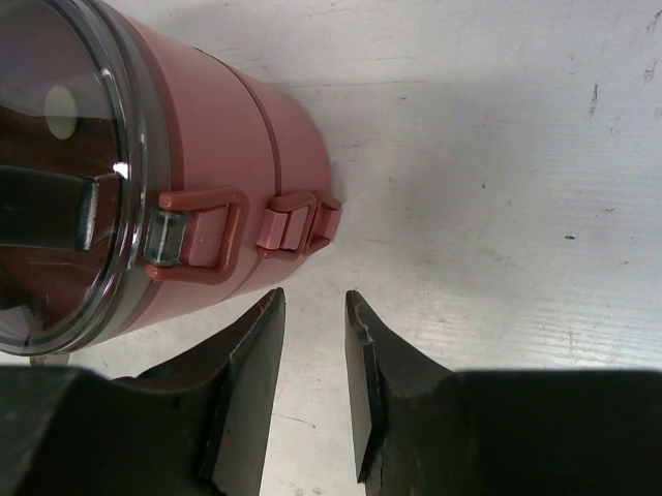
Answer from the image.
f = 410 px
Distance of the lid at 72,183 from the lens? Roughly is fine. Answer in a sentence.
In camera coordinates, the lid at 72,183 has a depth of 13cm.
How far across, left or right, is the lid at 72,183 from the jaws? Roughly is fine. Answer in a sentence.
For the fingers to line up with the lid at 72,183, the hand should shift 7cm to the left.
